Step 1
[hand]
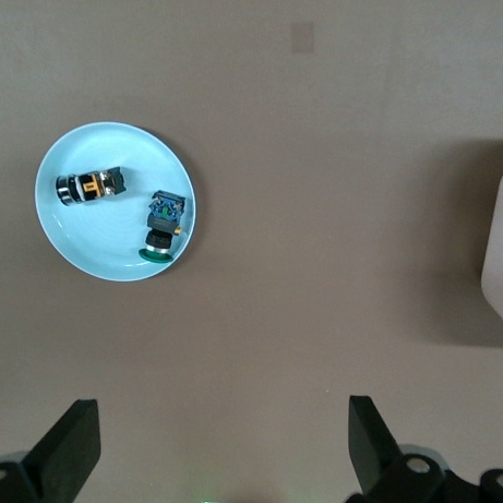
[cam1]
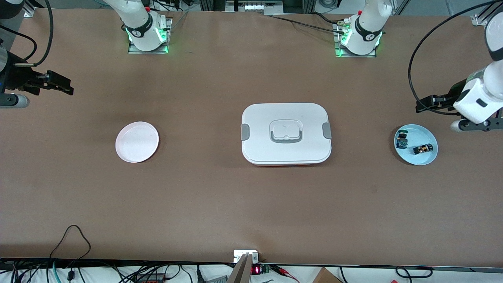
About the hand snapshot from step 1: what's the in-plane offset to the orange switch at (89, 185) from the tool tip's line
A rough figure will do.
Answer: Left by 168 mm and up by 102 mm
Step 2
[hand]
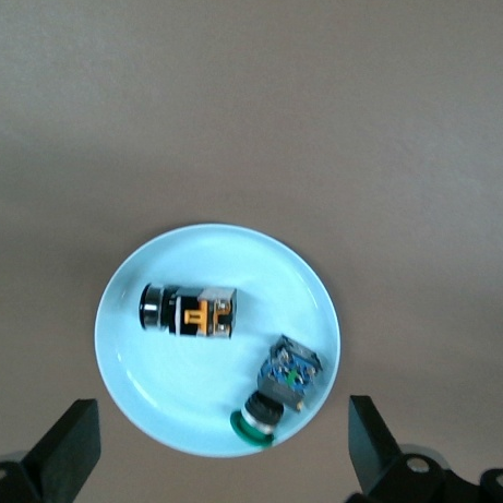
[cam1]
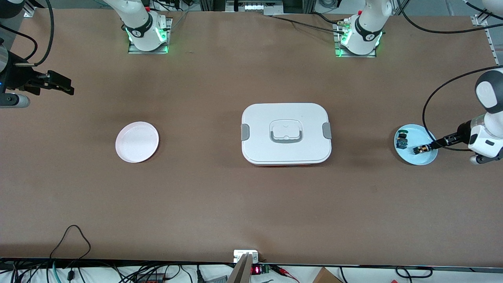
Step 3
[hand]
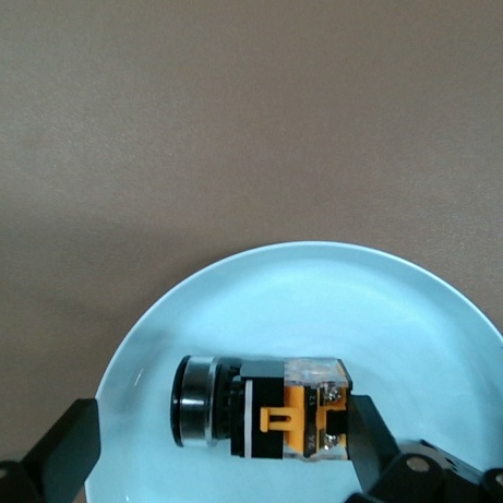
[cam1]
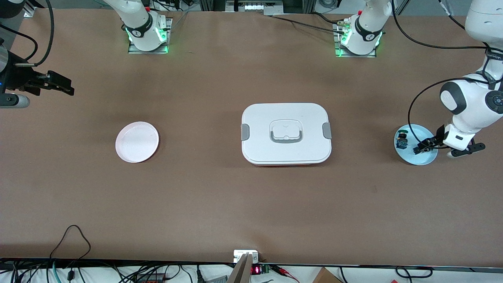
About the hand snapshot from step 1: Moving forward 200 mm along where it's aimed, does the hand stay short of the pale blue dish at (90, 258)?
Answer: Yes
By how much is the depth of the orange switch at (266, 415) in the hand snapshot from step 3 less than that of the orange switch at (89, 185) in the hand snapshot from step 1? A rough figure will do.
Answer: 306 mm
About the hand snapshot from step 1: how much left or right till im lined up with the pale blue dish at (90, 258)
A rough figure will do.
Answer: Left by 187 mm
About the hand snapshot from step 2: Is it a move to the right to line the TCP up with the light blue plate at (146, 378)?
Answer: No
